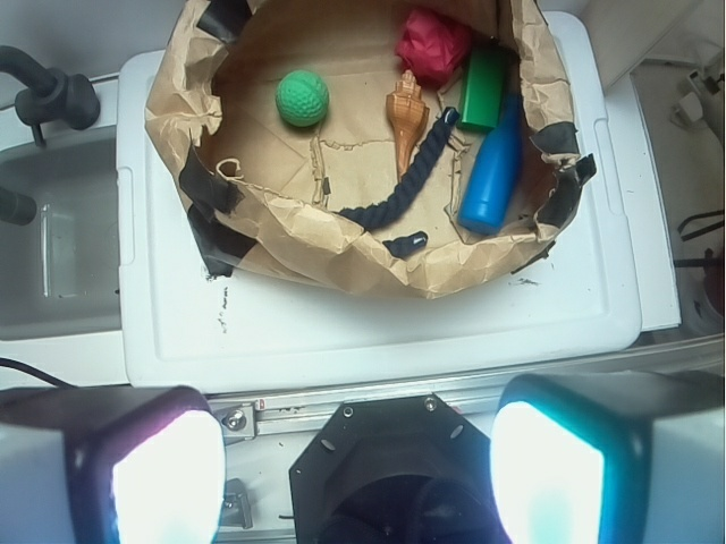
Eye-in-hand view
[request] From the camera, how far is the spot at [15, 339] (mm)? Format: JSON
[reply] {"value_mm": 299}
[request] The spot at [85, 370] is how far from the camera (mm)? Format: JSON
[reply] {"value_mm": 294}
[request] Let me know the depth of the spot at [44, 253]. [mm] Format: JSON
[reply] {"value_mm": 305}
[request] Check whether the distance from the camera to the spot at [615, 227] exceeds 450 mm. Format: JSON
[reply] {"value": false}
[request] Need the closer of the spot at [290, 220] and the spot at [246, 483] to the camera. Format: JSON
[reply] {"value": "spot at [290, 220]"}
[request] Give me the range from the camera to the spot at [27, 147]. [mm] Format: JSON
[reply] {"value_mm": 315}
